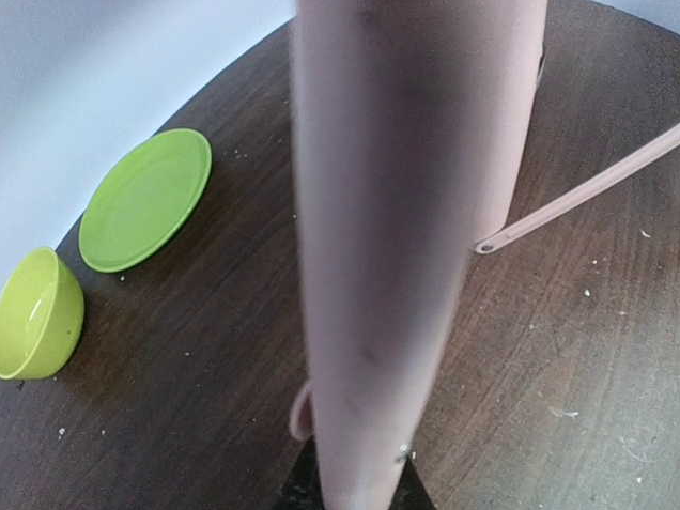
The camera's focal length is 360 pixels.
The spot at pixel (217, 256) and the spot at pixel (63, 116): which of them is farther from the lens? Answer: The spot at pixel (63, 116).
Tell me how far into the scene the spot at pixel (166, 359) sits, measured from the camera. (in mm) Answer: 214 mm.
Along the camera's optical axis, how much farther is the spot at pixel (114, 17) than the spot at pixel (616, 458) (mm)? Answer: 152 mm.
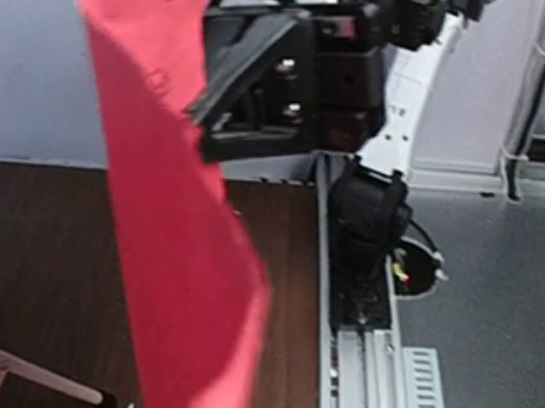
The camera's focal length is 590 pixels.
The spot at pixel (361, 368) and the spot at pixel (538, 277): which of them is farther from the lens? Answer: The spot at pixel (538, 277).
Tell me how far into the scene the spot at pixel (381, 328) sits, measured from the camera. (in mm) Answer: 643 mm.
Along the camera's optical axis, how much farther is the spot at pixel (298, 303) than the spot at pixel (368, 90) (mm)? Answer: 401 mm.
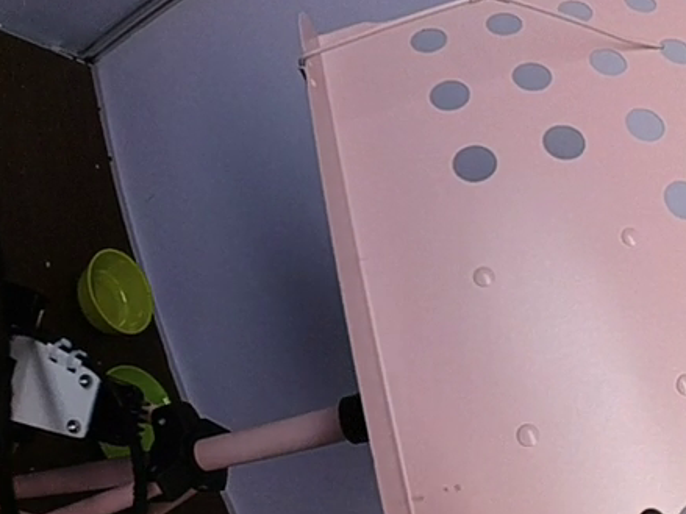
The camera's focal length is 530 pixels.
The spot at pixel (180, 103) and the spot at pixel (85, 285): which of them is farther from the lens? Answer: The spot at pixel (180, 103).
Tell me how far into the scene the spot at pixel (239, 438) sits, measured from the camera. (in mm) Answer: 269 mm.
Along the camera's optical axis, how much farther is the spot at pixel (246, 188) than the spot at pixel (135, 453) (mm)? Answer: 499 mm.
